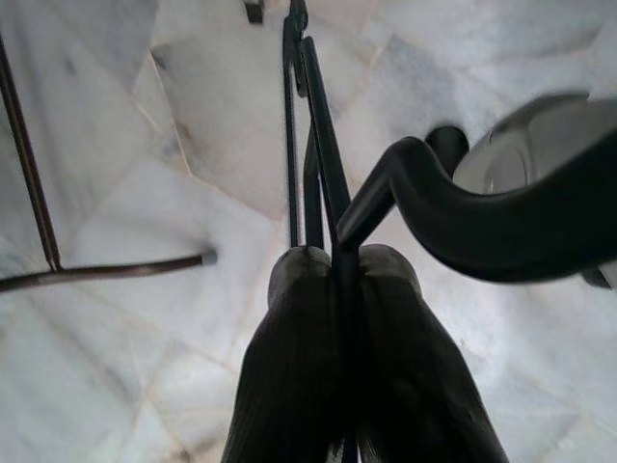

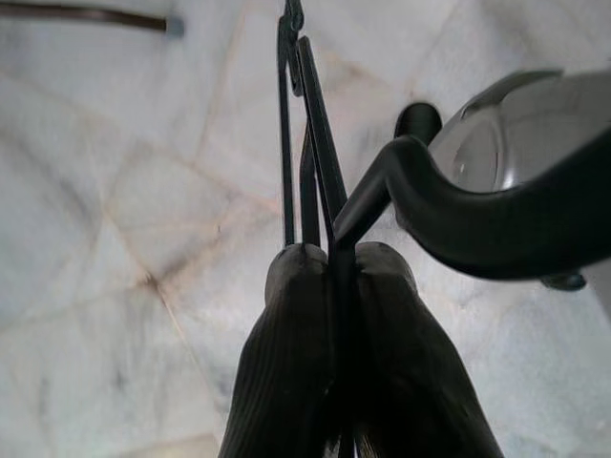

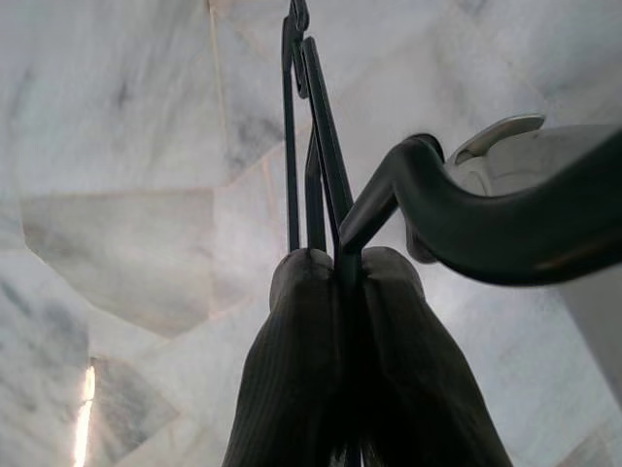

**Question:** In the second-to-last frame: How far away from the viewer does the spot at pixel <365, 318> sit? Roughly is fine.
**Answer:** roughly 67 mm

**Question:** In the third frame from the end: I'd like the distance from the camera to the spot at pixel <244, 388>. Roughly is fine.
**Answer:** roughly 60 mm

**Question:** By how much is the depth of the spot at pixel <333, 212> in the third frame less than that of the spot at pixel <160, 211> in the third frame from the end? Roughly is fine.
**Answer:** 560 mm

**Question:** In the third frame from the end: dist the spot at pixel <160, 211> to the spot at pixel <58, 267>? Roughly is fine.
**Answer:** roughly 170 mm

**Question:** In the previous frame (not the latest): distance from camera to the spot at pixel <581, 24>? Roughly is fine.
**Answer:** roughly 538 mm

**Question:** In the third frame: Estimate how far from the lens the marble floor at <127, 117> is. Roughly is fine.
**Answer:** roughly 641 mm

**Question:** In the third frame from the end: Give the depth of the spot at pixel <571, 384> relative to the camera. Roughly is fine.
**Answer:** roughly 620 mm

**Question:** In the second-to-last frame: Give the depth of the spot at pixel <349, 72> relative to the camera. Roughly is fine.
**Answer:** roughly 575 mm

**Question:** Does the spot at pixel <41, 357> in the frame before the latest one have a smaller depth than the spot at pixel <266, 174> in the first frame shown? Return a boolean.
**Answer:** false

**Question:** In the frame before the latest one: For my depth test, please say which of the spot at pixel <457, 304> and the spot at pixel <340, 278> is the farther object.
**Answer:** the spot at pixel <457, 304>

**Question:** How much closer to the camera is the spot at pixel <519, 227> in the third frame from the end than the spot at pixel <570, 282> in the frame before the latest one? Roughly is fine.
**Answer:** 530 mm

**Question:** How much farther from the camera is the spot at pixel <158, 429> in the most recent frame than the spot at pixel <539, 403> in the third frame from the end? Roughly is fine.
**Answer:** 124 mm

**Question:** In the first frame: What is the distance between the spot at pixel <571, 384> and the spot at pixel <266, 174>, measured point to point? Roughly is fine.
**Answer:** roughly 590 mm

